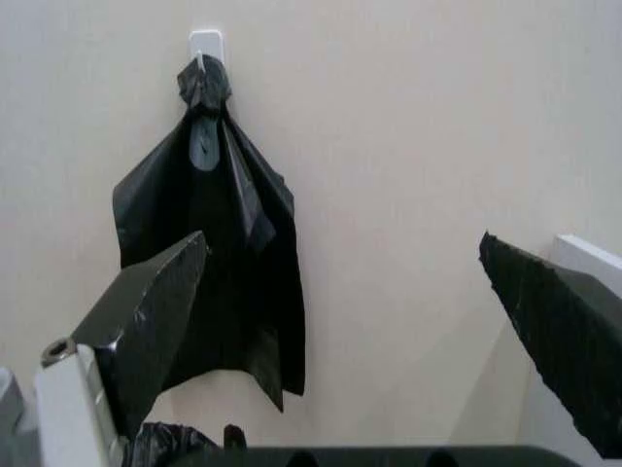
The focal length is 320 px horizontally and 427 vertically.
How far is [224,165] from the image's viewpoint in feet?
1.557

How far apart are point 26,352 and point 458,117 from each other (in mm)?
830

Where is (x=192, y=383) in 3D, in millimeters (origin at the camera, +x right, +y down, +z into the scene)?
(-220, 213, 606)

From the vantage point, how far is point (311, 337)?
567mm

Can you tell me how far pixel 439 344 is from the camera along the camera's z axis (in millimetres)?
556

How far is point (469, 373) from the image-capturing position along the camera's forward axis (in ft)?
1.855

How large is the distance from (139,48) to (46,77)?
0.522ft

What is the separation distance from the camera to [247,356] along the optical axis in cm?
55.7

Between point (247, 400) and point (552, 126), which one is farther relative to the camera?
point (247, 400)

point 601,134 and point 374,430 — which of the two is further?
point 374,430

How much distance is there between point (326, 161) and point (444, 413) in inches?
16.32

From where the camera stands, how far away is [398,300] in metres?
0.542

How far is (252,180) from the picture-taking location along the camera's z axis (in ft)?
1.484

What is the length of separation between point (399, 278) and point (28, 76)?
64.6cm

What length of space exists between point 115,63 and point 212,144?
183 millimetres

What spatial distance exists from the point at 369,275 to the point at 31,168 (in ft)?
1.918

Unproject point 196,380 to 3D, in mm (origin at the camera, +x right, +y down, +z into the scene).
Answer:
(-212, 209, 604)

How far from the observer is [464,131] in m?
0.479

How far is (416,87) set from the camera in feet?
1.543

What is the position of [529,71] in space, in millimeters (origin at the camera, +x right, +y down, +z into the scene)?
(324, -180, 457)
